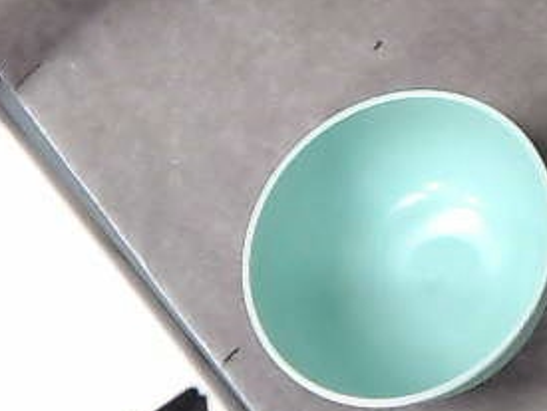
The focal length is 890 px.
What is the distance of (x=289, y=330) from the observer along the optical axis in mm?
332

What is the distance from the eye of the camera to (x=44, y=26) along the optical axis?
1.760ft

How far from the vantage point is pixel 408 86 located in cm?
40.5

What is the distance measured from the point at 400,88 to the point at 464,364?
138 millimetres

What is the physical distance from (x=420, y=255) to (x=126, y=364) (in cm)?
14.4

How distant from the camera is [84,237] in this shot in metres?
0.458

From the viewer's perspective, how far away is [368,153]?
0.356 meters

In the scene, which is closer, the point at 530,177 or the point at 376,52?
the point at 530,177

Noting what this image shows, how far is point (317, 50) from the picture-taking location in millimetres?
438

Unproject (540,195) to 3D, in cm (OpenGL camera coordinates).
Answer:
(9.2, 0.3, -30.1)

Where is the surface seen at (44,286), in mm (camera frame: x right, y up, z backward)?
(-108, -39, -457)

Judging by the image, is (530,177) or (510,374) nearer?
(530,177)

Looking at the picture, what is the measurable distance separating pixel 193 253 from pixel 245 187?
0.038 meters

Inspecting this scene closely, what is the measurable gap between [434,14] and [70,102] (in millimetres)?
205

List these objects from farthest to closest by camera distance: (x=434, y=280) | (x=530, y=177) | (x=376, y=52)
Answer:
(x=376, y=52) → (x=434, y=280) → (x=530, y=177)

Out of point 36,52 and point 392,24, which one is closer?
point 392,24

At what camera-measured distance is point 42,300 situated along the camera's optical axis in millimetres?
454

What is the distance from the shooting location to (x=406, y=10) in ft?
1.380

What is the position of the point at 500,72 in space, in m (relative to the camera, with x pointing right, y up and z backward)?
(0.099, 0.059, -0.384)

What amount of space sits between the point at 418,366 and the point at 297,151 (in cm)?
9.4

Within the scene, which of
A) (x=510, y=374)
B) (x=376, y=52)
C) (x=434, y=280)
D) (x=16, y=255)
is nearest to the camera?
(x=510, y=374)

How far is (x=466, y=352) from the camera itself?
1.091 feet

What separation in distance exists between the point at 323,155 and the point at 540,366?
11.6 cm
